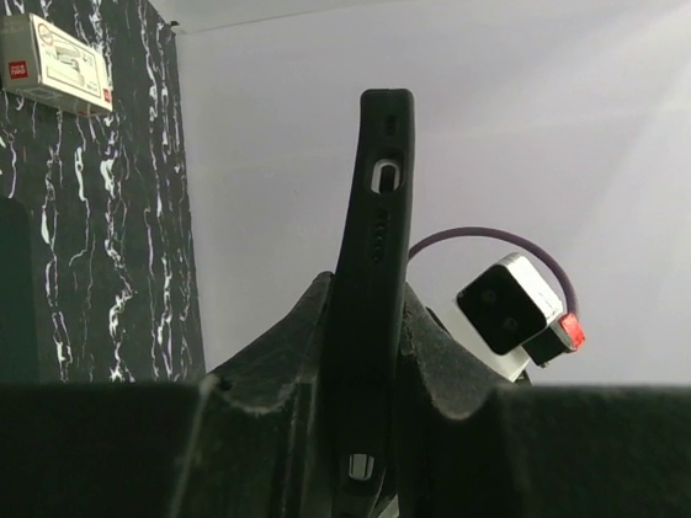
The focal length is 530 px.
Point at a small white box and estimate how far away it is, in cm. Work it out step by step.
Location: (53, 68)
Endpoints: (40, 101), (64, 32)
Size in pixels = sqrt((64 - 40)**2 + (101 - 32)**2) = 73 px
Actual size ~ 6.1 cm
Distance from the camera = focal length * actual size / size in pixels = 530 * 6.1 / 73 = 44.3 cm
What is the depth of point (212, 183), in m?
0.83
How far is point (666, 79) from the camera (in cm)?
82.3
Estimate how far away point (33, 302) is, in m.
0.40
